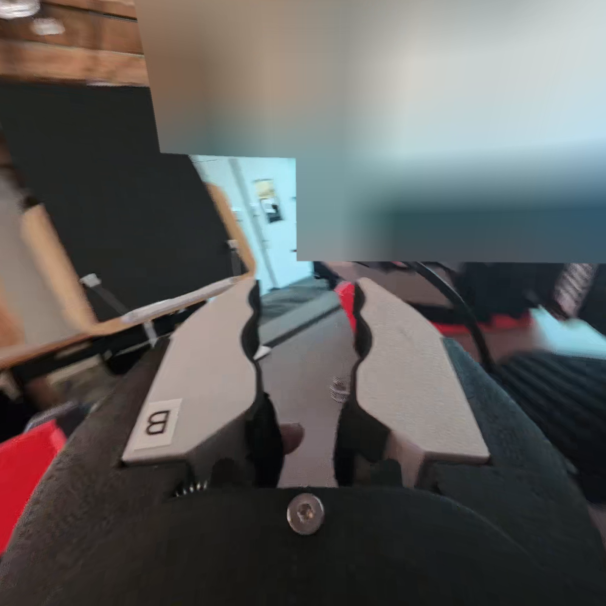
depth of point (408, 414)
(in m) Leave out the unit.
0.069
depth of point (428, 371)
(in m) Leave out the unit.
0.080
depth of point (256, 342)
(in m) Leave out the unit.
0.101
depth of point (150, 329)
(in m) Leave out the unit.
0.568
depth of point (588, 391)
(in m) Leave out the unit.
0.258
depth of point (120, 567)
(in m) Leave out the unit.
0.044
